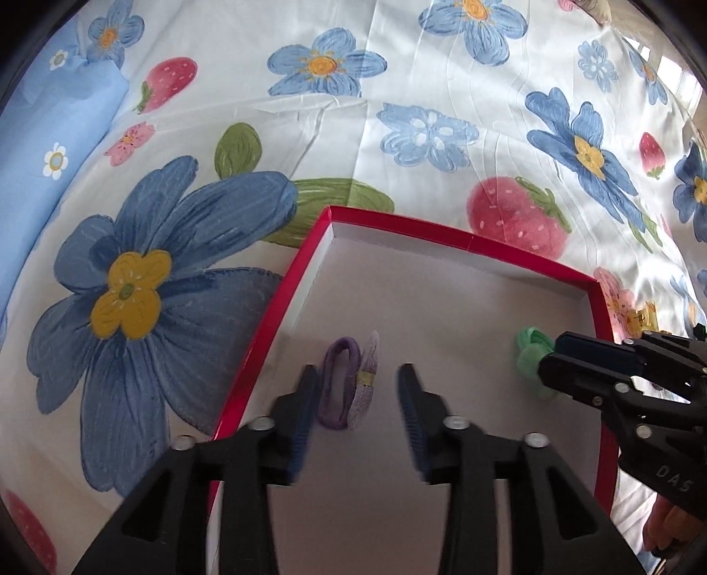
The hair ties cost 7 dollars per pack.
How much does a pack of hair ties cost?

A pack of hair ties costs 7 dollars.

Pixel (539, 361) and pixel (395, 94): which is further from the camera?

pixel (395, 94)

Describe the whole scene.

A shallow box with a white inside and a red rim rests on white fabric printed with flowers and strawberries. Inside it are a looped purple band and a green bundle. Black gripper jaws reach in from the bottom, and another black gripper is at the right, with part of a hand near the edge.

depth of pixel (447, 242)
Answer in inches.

6.7

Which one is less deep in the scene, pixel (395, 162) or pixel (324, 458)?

pixel (324, 458)

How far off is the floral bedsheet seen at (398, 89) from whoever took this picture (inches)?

9.8

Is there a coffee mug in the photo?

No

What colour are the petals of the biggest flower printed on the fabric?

Blue

